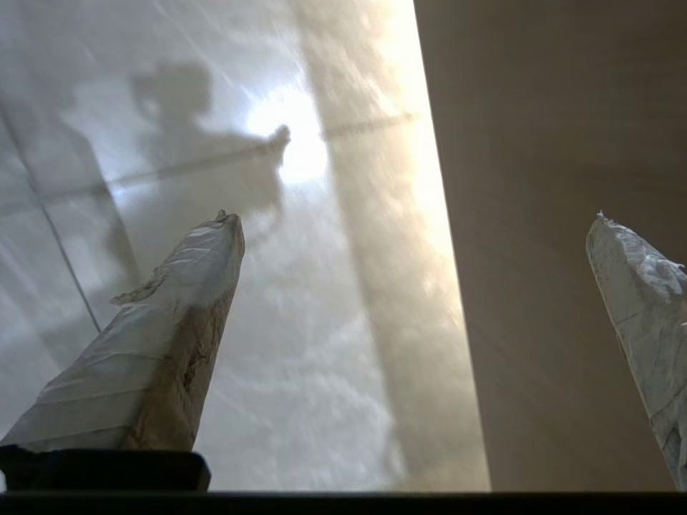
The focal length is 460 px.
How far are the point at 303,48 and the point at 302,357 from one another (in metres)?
0.414

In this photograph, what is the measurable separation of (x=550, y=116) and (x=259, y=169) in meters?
0.416

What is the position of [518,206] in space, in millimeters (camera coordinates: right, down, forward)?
(117, -34, 302)

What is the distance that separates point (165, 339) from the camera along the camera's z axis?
3.23 inches

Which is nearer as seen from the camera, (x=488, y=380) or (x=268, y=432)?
(x=488, y=380)

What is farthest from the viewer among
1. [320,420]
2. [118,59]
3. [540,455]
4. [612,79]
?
[320,420]

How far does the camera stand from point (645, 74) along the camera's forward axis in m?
0.176

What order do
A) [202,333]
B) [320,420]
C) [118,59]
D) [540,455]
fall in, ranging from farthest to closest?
[320,420], [118,59], [540,455], [202,333]

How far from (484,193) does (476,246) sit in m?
0.058

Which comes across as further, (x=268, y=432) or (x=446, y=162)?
(x=268, y=432)

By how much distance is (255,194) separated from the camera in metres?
0.603

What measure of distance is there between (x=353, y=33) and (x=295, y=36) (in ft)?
0.233

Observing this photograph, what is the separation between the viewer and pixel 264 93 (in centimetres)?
57.2

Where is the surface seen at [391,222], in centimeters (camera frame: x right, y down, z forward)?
(6.7, -4.9, 64.9)

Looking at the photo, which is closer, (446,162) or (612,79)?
(612,79)

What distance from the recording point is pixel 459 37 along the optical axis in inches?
12.49

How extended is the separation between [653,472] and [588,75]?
21.3cm

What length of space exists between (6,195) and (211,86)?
0.262 meters

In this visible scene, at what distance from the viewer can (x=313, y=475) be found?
73.9 cm

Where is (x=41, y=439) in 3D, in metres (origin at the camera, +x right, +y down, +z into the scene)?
(-0.041, 0.025, 0.066)

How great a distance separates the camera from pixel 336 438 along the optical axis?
729 mm

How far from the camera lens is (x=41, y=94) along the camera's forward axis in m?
0.530

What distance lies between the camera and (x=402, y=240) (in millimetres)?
659
